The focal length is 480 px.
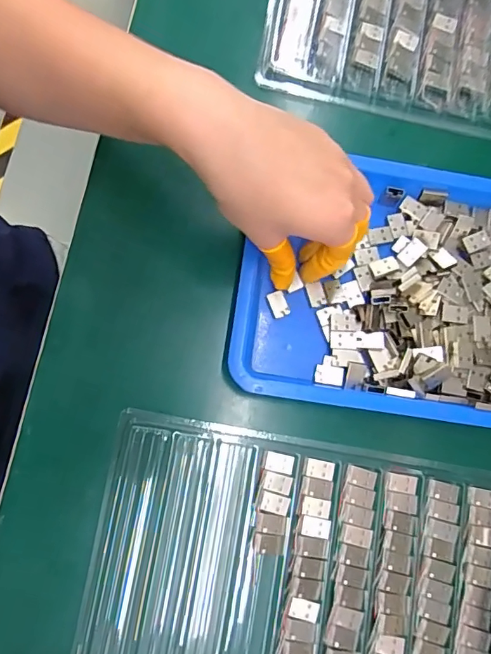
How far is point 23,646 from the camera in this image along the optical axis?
0.280m

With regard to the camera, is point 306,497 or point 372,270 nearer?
point 306,497

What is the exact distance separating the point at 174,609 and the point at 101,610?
4.5 centimetres

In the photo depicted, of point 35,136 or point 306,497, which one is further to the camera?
point 35,136

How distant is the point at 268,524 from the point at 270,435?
0.185ft

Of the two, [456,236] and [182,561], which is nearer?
[182,561]

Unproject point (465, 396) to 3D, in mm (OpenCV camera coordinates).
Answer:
(146, 47, 322)

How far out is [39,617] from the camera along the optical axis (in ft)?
0.938

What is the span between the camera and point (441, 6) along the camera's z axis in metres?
0.394

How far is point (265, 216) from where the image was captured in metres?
0.263

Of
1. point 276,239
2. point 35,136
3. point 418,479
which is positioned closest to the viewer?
point 276,239

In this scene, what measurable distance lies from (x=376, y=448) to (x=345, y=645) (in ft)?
0.403

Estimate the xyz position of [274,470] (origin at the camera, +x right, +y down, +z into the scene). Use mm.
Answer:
(19, 94, 309)

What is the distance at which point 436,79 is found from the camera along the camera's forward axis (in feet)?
1.257

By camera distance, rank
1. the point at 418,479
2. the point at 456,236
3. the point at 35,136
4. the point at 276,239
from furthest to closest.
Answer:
the point at 35,136 → the point at 456,236 → the point at 418,479 → the point at 276,239

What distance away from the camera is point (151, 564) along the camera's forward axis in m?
0.301

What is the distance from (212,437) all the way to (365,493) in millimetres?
106

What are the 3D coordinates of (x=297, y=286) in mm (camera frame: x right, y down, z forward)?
(36, -28, 336)

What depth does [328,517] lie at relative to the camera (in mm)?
305

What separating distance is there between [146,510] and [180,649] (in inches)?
3.36

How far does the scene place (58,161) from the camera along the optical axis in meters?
1.448

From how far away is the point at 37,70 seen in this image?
276mm

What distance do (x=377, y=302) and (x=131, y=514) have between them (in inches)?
8.44
